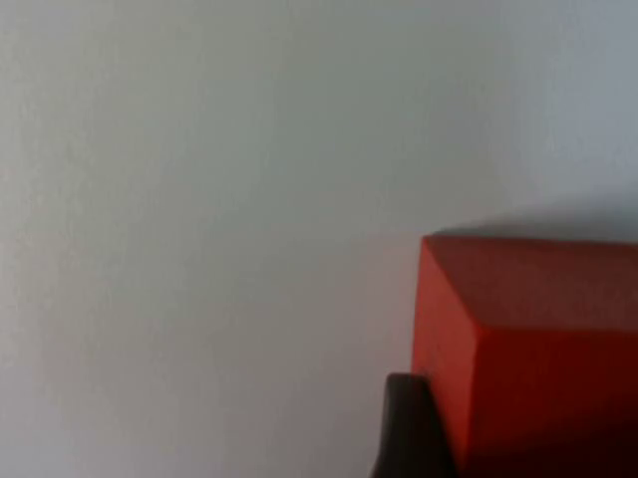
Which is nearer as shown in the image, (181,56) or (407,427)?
(407,427)

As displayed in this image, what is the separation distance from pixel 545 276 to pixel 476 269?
0.45 inches

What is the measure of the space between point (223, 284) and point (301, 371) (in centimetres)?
2.7

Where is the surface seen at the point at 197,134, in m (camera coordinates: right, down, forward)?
(-0.025, -0.025, 0.127)

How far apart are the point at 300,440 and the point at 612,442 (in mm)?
79

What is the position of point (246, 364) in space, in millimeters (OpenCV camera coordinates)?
(-17, 25, 141)

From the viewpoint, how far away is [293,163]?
12.7cm

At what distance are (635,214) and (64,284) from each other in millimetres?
124

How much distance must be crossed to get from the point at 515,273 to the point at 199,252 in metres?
0.067

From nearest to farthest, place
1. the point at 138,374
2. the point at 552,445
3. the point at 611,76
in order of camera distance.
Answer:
the point at 552,445, the point at 611,76, the point at 138,374

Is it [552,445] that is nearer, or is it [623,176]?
[552,445]

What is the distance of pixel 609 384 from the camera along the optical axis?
0.269 feet

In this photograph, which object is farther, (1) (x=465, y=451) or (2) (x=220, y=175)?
(2) (x=220, y=175)

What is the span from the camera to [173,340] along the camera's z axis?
140 millimetres

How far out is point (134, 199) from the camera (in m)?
0.131

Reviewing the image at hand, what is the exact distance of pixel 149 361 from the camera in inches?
5.59

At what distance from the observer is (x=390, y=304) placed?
0.135m

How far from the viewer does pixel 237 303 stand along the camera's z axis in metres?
0.137

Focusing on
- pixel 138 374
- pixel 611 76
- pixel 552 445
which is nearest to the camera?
pixel 552 445

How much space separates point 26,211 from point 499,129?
0.102 meters

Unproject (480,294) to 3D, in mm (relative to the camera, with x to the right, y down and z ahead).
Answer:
(25, 6, 93)

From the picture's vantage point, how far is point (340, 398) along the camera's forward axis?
14.2cm

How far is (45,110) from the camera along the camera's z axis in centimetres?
12.7
